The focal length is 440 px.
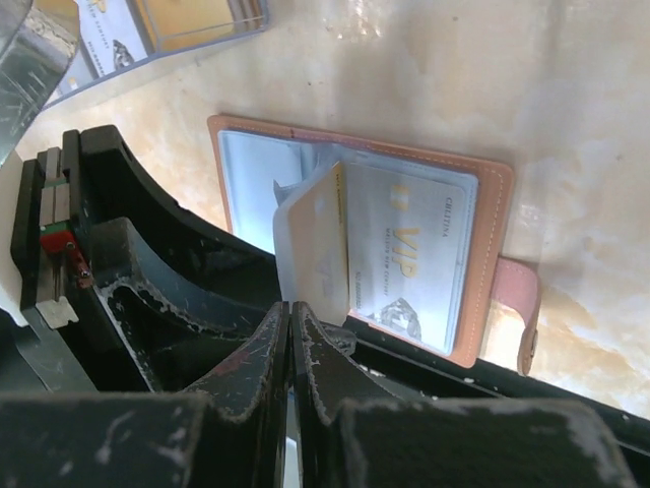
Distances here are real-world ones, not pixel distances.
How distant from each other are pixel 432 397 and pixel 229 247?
149 millimetres

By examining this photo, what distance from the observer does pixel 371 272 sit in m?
0.228

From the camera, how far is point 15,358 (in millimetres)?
117

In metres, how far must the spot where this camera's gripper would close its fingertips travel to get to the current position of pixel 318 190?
0.057

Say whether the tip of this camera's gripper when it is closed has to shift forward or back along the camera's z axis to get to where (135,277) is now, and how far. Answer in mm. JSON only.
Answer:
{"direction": "back", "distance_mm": 50}

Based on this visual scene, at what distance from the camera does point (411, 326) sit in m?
0.231

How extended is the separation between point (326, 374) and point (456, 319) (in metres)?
0.141

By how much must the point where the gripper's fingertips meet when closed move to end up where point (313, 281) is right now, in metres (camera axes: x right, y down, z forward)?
(0.006, -0.005, 0.044)

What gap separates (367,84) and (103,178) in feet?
0.355

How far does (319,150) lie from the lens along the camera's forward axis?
207 mm

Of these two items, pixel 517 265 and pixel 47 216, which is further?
pixel 517 265

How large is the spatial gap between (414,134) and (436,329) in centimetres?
9.9

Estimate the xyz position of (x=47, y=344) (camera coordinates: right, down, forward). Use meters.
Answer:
(-0.067, 0.024, 0.101)

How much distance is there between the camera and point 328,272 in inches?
8.21

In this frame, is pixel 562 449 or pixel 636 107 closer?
pixel 562 449

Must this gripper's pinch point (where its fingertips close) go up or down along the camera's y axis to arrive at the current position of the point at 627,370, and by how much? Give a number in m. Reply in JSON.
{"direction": "down", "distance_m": 0.028}

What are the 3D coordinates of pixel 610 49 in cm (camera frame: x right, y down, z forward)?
(8.4, -5.7, 13.2)

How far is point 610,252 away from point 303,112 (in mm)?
137

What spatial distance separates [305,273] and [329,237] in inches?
1.05

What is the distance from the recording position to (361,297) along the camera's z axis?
24.0cm

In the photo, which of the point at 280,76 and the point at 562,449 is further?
the point at 280,76

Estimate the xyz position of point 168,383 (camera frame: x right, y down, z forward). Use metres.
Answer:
(-0.049, 0.043, 0.133)

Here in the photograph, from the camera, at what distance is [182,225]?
162 millimetres

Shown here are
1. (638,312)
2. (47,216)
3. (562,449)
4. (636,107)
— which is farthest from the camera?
(638,312)

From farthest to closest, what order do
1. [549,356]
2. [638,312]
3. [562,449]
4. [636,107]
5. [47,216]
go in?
[549,356] → [638,312] → [636,107] → [47,216] → [562,449]

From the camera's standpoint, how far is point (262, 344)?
0.101 metres

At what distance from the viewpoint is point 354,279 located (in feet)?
0.773
